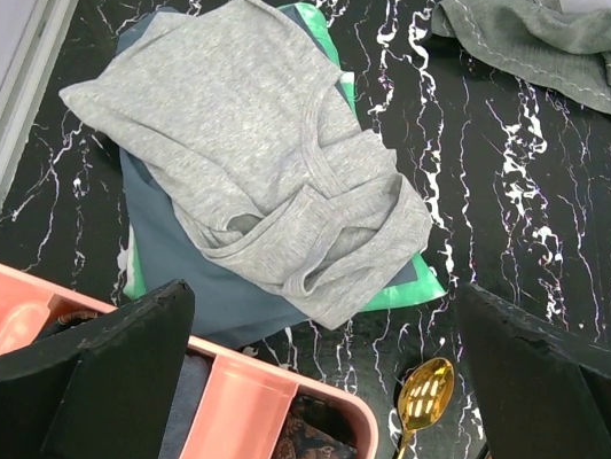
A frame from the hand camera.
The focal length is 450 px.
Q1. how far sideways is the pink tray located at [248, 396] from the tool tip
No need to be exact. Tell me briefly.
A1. 7 cm to the left, more or less.

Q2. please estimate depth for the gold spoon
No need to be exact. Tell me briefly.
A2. Close to 37 cm.

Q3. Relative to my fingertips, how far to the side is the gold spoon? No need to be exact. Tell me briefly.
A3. Just about 8 cm to the right.

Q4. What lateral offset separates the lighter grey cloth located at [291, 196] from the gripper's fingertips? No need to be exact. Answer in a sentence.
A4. It comes to 3 cm to the left.

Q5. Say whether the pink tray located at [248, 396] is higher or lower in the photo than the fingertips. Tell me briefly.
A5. The pink tray located at [248, 396] is lower in the photo.

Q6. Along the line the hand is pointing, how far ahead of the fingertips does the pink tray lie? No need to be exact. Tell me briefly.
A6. 6 cm.

